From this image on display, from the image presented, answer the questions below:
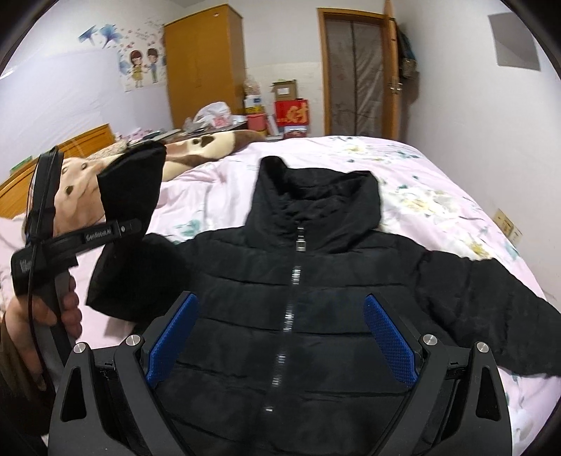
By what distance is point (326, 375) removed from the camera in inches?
7.32

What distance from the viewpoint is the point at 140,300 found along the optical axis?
9.95 inches

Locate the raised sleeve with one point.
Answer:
[132, 182]

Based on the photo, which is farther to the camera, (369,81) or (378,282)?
(369,81)

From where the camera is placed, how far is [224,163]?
28.11 inches

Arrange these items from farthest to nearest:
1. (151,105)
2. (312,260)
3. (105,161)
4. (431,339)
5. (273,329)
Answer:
(151,105), (105,161), (312,260), (273,329), (431,339)

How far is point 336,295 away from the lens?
0.27 meters

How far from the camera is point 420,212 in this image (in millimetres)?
404

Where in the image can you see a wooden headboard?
(84,142)

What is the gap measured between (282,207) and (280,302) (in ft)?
0.70

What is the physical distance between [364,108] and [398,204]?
2.50 meters

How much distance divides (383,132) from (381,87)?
61.9cm

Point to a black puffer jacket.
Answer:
(298,298)

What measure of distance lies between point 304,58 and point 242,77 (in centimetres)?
73.7

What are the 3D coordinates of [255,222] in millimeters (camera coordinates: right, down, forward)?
(-45, -24, 399)

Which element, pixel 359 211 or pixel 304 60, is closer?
pixel 359 211

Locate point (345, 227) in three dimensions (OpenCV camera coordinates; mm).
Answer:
(109, -14, 344)

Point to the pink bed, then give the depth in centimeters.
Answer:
(438, 196), 41.5 centimeters

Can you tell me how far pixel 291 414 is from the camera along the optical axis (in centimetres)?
15.1

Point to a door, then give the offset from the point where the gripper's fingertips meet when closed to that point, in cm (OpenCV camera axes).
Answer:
(354,74), offset (92.8, -203.2, 185.0)

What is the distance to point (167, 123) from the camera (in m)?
1.86

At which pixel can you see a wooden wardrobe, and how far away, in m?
(203, 67), 1.572 m

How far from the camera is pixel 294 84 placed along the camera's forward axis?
6.353ft
